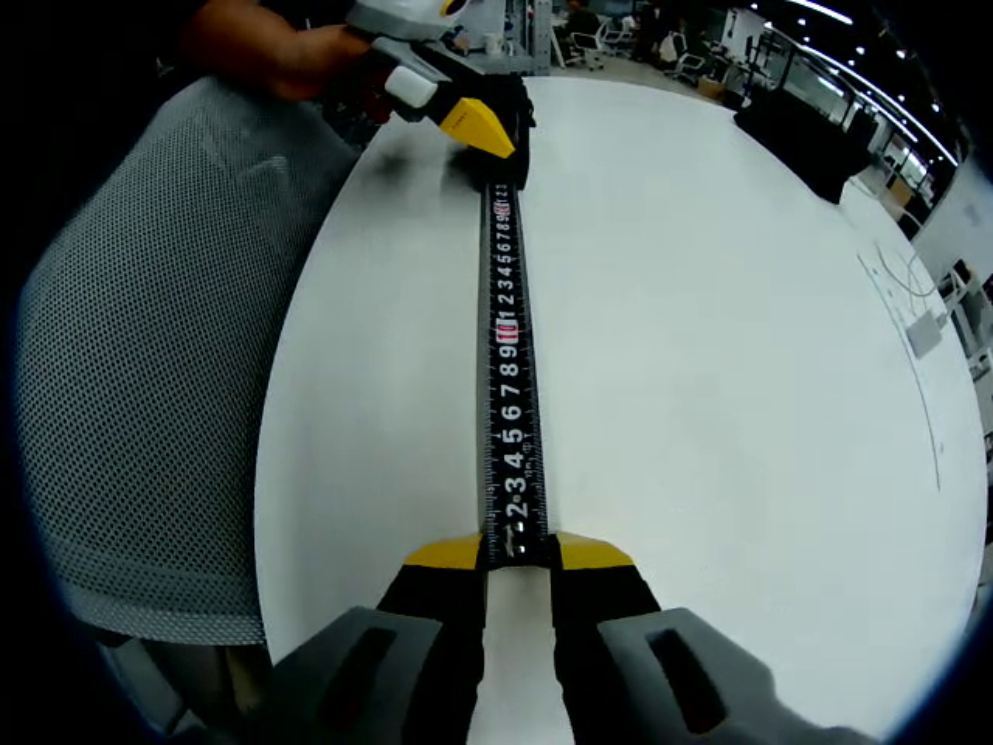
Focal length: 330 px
i wonder if the tape measure is wider than 1 centimetre
[A] No
[B] Yes
=> [B] Yes
